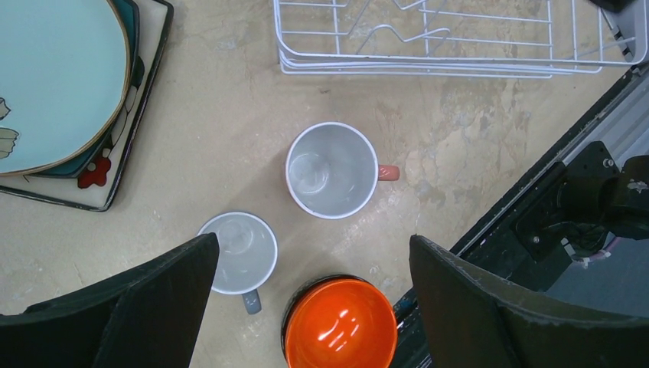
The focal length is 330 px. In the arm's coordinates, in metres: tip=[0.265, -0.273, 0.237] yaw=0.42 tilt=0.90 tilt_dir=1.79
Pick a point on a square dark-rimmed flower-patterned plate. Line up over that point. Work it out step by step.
Square dark-rimmed flower-patterned plate: at (86, 192)
Where the gripper would land: (270, 214)
Offset right in the image ≈ -0.169 m
Offset up in the image ≈ 0.021 m
Image right, in the arm's axes = (cos(yaw), sin(yaw)) = (cos(0.42), sin(0.42)) = (0.913, 0.408)
Image up, in the arm's axes = (-sin(yaw), cos(yaw)) = (-0.408, 0.913)
Move = offset right × image right + offset up × image up = -0.169 × (0.913, 0.408) + 0.021 × (-0.408, 0.913) = (-0.163, -0.050) m
Goal = tip + move = (0.265, -0.273) + (-0.163, -0.050) = (0.102, -0.323) m
Distance to move = √((-0.163)² + (-0.050)²) = 0.170 m
Already lined up (within 0.02 m)? 0.170 ≥ 0.02, so no
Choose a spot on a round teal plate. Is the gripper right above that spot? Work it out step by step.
Round teal plate: at (63, 38)
Where the gripper would land: (270, 214)
Offset right in the image ≈ -0.181 m
Offset up in the image ≈ 0.151 m
Image right, in the arm's axes = (cos(yaw), sin(yaw)) = (cos(0.42), sin(0.42)) = (0.913, 0.408)
Image up, in the arm's axes = (-sin(yaw), cos(yaw)) = (-0.408, 0.913)
Move = offset right × image right + offset up × image up = -0.181 × (0.913, 0.408) + 0.151 × (-0.408, 0.913) = (-0.227, 0.064) m
Goal = tip + move = (0.265, -0.273) + (-0.227, 0.064) = (0.038, -0.209) m
Distance to move = √((-0.227)² + 0.064²) = 0.236 m
Lined up (within 0.02 m)? 0.236 ≥ 0.02, so no
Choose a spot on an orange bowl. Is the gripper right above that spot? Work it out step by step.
Orange bowl: at (341, 331)
Where the gripper would land: (270, 214)
Offset right in the image ≈ 0.072 m
Offset up in the image ≈ -0.119 m
Image right, in the arm's axes = (cos(yaw), sin(yaw)) = (cos(0.42), sin(0.42)) = (0.913, 0.408)
Image up, in the arm's axes = (-sin(yaw), cos(yaw)) = (-0.408, 0.913)
Move = offset right × image right + offset up × image up = 0.072 × (0.913, 0.408) + (-0.119) × (-0.408, 0.913) = (0.114, -0.079) m
Goal = tip + move = (0.265, -0.273) + (0.114, -0.079) = (0.379, -0.352) m
Distance to move = √(0.114² + (-0.079)²) = 0.139 m
Lined up (within 0.02 m)? 0.139 ≥ 0.02, so no
